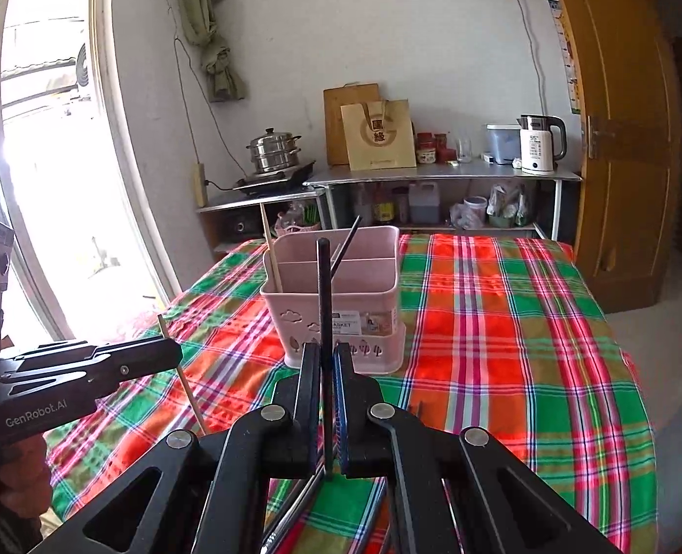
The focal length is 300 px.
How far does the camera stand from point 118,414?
29.8 cm

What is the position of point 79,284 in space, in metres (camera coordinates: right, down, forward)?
(-3.208, 0.089, 2.686)

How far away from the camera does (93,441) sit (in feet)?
0.823

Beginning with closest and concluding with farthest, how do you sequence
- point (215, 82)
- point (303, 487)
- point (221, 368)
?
point (303, 487), point (221, 368), point (215, 82)

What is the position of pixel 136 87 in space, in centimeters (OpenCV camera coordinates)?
(-95.0, -90.6, 96.4)

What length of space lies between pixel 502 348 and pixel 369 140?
1176 mm

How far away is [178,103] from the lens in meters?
1.219

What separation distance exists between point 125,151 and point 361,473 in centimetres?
154.8

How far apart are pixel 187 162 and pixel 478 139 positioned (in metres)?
1.517

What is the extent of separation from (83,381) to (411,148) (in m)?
1.379

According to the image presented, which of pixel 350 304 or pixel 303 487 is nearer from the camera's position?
pixel 303 487

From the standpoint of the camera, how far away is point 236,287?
564 mm

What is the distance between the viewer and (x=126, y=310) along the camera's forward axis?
6.461 feet

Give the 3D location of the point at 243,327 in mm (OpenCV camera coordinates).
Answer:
(-149, 78, 441)

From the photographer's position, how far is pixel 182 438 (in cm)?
6.4

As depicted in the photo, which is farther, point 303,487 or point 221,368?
point 221,368

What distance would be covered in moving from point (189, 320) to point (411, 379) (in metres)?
0.384

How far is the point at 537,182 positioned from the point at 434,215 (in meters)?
0.598

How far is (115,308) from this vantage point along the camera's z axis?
2.039 metres

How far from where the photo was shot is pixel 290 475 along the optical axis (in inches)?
2.52

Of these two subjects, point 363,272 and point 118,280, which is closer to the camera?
point 363,272

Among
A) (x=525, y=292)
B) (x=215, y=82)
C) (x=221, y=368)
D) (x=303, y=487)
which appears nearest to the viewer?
(x=303, y=487)

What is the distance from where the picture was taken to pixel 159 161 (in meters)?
1.196
